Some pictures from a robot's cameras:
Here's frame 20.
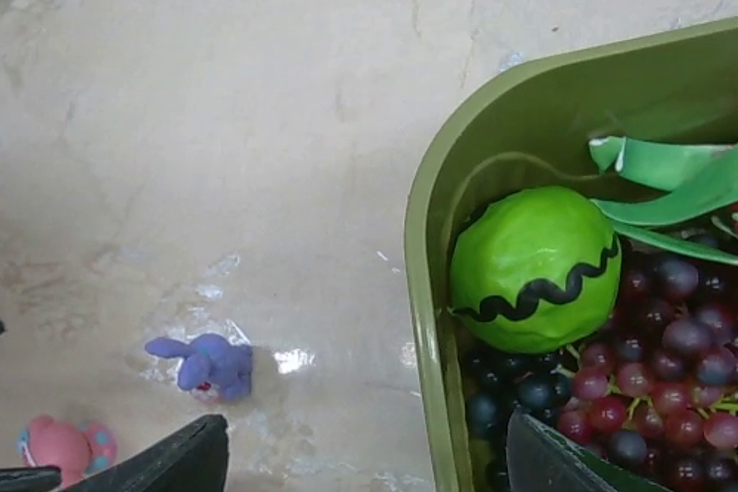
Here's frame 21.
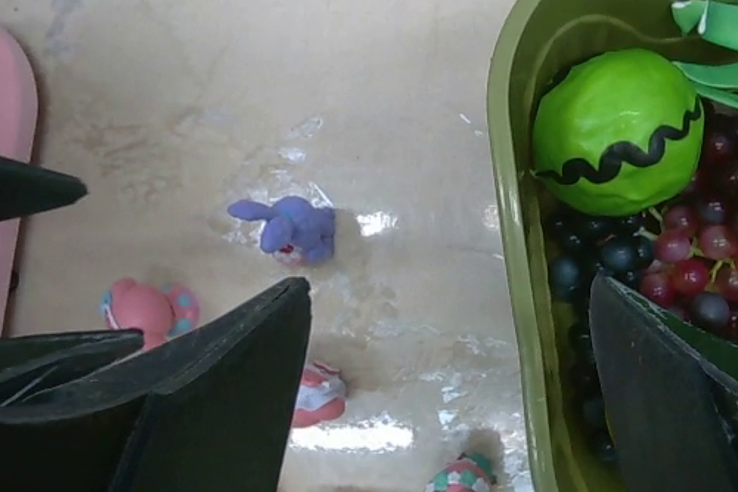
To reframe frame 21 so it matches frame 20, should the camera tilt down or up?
up
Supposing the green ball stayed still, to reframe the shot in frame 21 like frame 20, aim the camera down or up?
up
